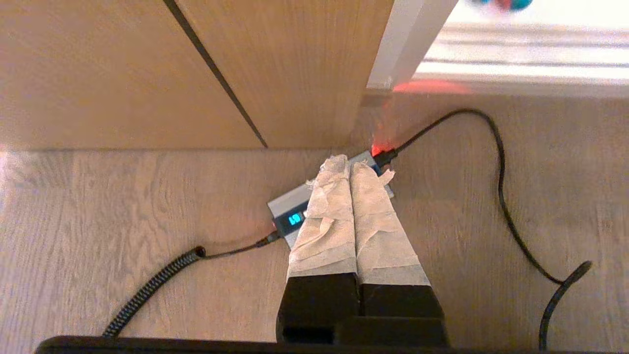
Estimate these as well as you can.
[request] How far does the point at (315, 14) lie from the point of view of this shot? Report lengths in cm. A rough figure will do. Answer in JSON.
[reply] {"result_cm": 24}
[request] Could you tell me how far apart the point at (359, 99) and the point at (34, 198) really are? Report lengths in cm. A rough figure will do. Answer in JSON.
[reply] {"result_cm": 69}
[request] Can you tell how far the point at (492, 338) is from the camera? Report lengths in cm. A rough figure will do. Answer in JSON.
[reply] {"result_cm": 60}
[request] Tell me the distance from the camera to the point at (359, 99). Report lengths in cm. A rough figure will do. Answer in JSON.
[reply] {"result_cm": 40}
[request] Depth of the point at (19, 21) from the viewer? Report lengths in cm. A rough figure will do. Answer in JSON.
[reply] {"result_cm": 24}
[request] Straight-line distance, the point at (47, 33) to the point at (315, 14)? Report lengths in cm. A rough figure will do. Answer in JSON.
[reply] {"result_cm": 22}
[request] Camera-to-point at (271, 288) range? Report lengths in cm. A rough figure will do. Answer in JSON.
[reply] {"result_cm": 62}
